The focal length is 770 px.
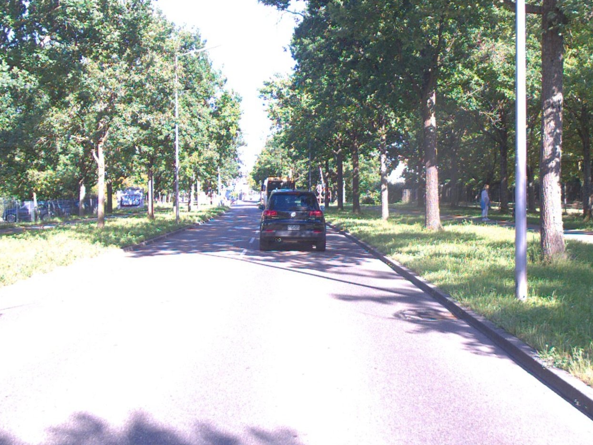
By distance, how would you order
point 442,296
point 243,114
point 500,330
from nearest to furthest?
1. point 500,330
2. point 442,296
3. point 243,114

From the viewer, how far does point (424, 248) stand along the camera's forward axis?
731 inches

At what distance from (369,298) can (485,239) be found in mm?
11014

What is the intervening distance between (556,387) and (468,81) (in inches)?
800

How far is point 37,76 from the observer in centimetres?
2089

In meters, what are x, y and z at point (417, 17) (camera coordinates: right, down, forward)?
(2.78, -4.50, 17.47)

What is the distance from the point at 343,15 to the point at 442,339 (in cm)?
1170

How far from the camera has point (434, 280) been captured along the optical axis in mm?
12925

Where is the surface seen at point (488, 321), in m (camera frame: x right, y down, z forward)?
(2.25, 1.10, 8.98)

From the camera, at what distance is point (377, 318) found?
983 cm

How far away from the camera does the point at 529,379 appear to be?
21.6ft

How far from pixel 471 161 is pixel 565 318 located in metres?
61.1

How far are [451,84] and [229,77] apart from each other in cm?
3055

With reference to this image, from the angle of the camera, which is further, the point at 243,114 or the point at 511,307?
the point at 243,114

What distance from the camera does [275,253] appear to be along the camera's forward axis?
20128 millimetres

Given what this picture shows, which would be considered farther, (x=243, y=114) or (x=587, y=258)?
(x=243, y=114)

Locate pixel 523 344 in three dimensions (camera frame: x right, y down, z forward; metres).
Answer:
(2.25, 1.15, 7.60)

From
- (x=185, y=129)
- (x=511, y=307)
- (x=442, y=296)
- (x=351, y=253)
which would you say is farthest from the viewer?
(x=185, y=129)

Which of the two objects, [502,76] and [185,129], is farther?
[185,129]

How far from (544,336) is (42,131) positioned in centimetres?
2957

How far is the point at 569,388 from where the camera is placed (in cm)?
619

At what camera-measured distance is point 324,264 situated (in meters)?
17.4

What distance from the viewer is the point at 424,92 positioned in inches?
994
